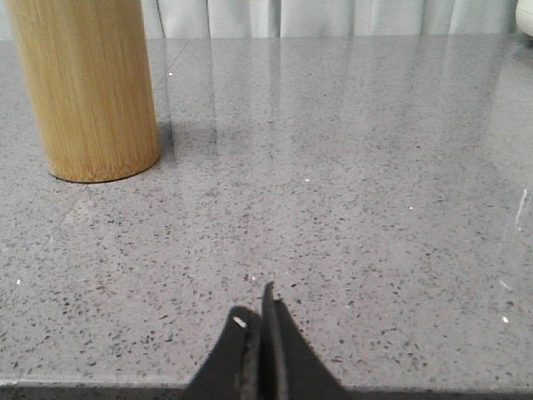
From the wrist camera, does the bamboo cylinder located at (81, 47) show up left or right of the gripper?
Left.
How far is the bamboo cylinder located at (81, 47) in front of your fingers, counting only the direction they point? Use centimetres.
About 18.7 cm.
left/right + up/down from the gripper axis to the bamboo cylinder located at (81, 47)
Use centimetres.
Left by 10.2 cm, up by 6.7 cm.
